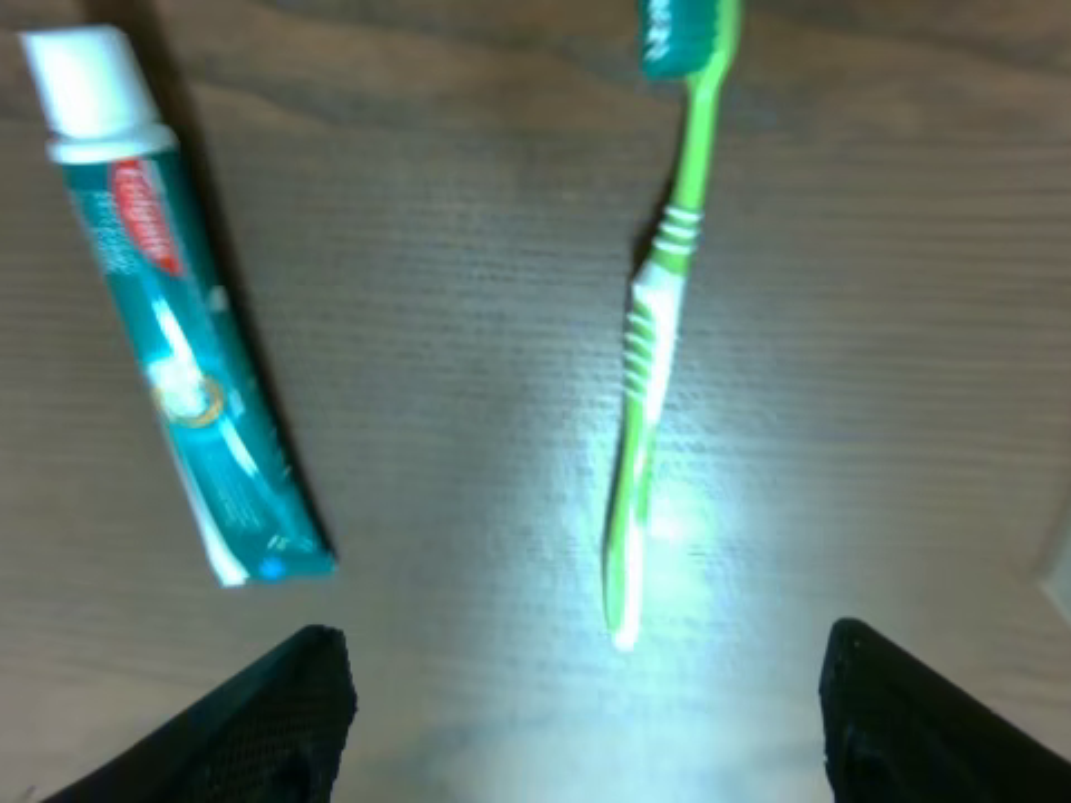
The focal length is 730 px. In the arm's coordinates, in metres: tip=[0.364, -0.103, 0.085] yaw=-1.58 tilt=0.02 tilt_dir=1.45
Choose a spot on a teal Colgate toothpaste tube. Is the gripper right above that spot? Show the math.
Teal Colgate toothpaste tube: pixel (112, 148)
Where the gripper would land: (572, 371)
Offset right in the image ≈ -0.090 m
Offset up in the image ≈ 0.054 m
Image right, in the arm's axes = (cos(yaw), sin(yaw)) = (cos(-1.58), sin(-1.58)) = (-0.009, -1.000)
Image up, in the arm's axes = (-sin(yaw), cos(yaw)) = (1.000, -0.009)
Move = offset right × image right + offset up × image up = -0.090 × (-0.009, -1.000) + 0.054 × (1.000, -0.009) = (0.055, 0.090) m
Target = tip + move = (0.364, -0.103) + (0.055, 0.090) = (0.419, -0.013) m
Distance to move = √(0.055² + 0.090²) = 0.105 m
Lined up (within 0.02 m)? 0.105 ≥ 0.02, so no
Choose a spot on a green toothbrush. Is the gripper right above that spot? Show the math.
Green toothbrush: pixel (688, 56)
Where the gripper would land: (572, 371)
Offset right in the image ≈ 0.022 m
Offset up in the image ≈ 0.071 m
Image right, in the arm's axes = (cos(yaw), sin(yaw)) = (cos(-1.58), sin(-1.58)) = (-0.009, -1.000)
Image up, in the arm's axes = (-sin(yaw), cos(yaw)) = (1.000, -0.009)
Move = offset right × image right + offset up × image up = 0.022 × (-0.009, -1.000) + 0.071 × (1.000, -0.009) = (0.071, -0.023) m
Target = tip + move = (0.364, -0.103) + (0.071, -0.023) = (0.435, -0.126) m
Distance to move = √(0.071² + (-0.023)²) = 0.075 m
Lined up (within 0.02 m)? 0.075 ≥ 0.02, so no
